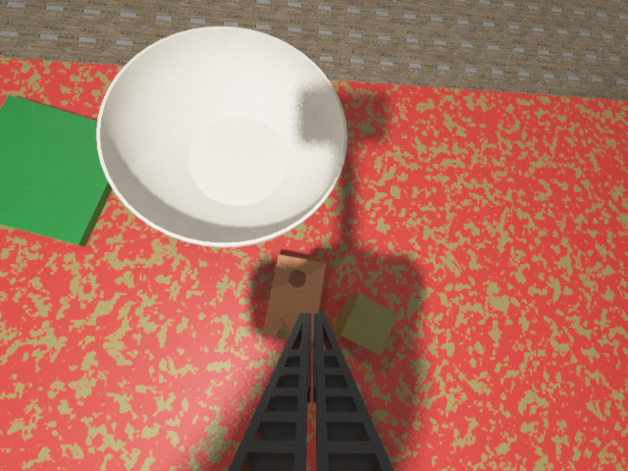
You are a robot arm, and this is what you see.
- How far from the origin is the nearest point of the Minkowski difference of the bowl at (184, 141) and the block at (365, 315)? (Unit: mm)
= 70
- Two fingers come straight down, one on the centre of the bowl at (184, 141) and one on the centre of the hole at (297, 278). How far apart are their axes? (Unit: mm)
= 120
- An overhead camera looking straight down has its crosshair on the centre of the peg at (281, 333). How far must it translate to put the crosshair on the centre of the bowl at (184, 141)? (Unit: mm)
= 147
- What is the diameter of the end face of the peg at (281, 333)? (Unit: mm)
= 5
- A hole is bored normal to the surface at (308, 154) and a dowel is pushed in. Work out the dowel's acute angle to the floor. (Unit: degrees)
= 56
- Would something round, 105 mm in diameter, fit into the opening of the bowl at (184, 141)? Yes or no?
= yes
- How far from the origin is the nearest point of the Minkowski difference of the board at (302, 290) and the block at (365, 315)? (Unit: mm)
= 16
